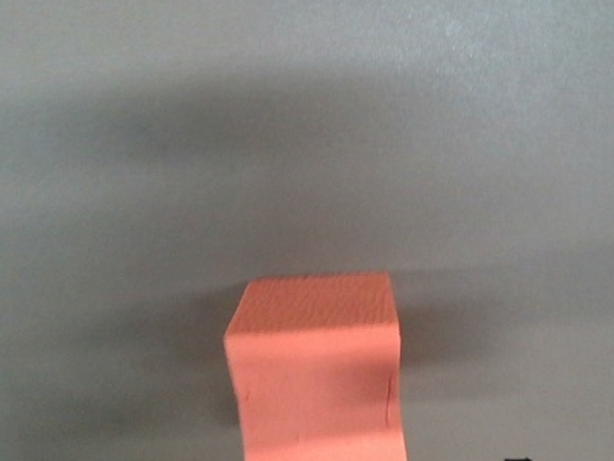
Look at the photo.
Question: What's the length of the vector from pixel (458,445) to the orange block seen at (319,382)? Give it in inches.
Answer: 4.0 inches.

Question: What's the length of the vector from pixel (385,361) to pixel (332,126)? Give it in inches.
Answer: 3.8 inches.

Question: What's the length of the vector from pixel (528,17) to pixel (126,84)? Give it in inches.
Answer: 6.3 inches.

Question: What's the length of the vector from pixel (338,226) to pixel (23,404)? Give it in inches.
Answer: 6.6 inches.

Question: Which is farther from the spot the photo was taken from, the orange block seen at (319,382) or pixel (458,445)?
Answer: Pixel (458,445).

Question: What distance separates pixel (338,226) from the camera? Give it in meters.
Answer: 0.247 meters.

